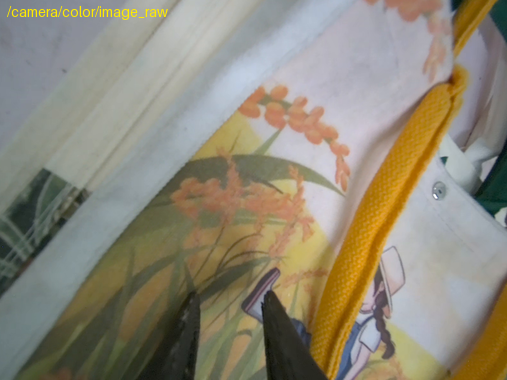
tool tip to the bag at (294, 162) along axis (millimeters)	33
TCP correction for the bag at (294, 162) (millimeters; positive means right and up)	+30, +50
